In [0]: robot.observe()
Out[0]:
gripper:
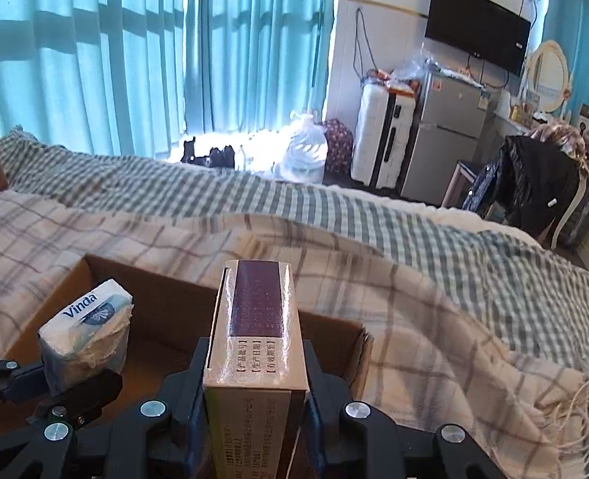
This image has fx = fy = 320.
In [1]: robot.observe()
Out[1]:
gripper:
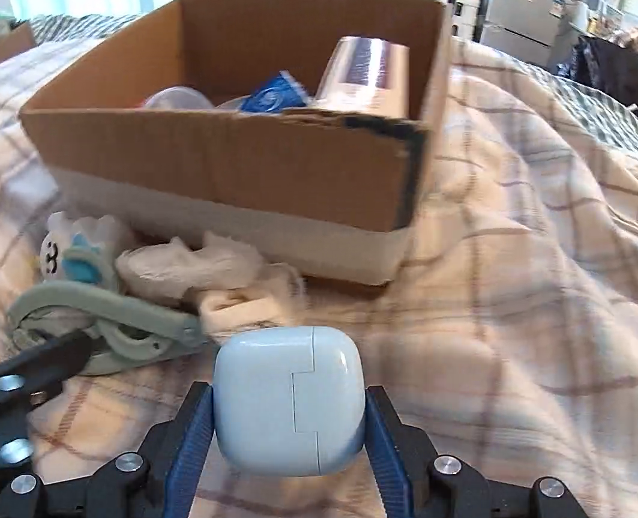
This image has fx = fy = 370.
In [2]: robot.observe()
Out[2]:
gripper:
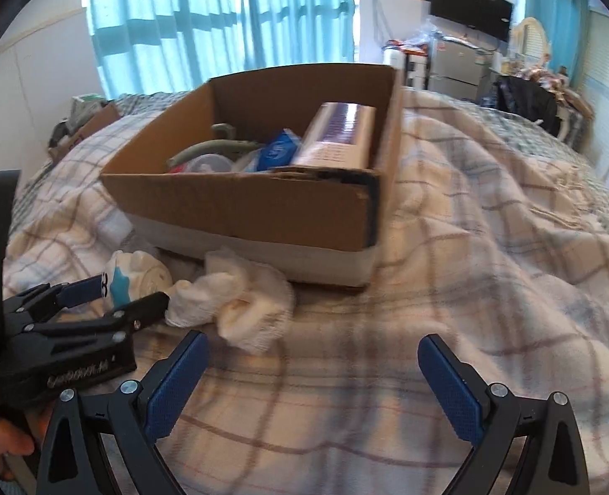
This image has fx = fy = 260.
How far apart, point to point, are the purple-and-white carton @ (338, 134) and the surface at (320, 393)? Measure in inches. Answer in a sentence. The distance from the purple-and-white carton @ (338, 134) to the surface at (320, 393) is 5.8 inches.
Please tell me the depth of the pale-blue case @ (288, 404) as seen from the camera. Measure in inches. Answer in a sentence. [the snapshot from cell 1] The pale-blue case @ (288, 404) has a depth from the camera of 4.0 inches.
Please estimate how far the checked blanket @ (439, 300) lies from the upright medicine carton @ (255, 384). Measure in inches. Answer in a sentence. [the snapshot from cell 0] The 3D distance between the checked blanket @ (439, 300) and the upright medicine carton @ (255, 384) comes to 10.5 inches.
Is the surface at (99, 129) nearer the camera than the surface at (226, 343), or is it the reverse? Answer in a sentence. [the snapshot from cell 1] Between the surface at (99, 129) and the surface at (226, 343), the one more in the foreground is the surface at (226, 343).
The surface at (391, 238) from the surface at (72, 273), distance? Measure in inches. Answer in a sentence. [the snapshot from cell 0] Going straight from the surface at (391, 238) to the surface at (72, 273) covers 14.5 inches.
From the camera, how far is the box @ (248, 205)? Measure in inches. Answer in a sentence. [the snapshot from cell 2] The box @ (248, 205) is at a depth of 4.9 inches.
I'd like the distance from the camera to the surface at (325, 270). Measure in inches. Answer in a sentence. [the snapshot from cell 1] The photo places the surface at (325, 270) at a depth of 7.1 inches.
